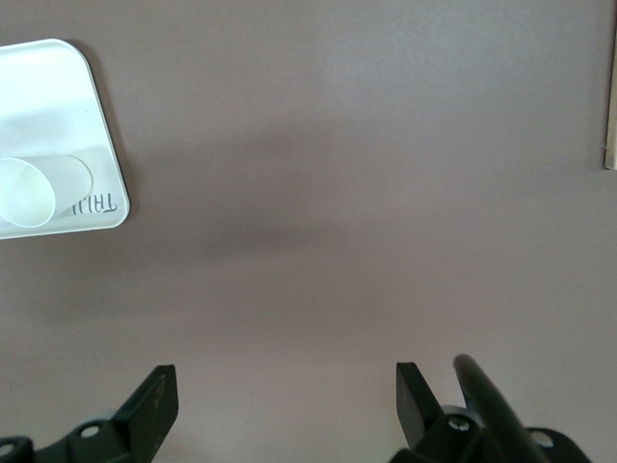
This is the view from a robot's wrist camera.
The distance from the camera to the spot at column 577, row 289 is 47.0 cm.
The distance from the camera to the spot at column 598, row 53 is 38.1 cm.
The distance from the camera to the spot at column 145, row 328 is 53.6 cm.
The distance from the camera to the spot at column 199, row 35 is 40.1 cm.
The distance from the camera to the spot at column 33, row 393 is 59.6 cm.
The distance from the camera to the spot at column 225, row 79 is 41.5 cm.
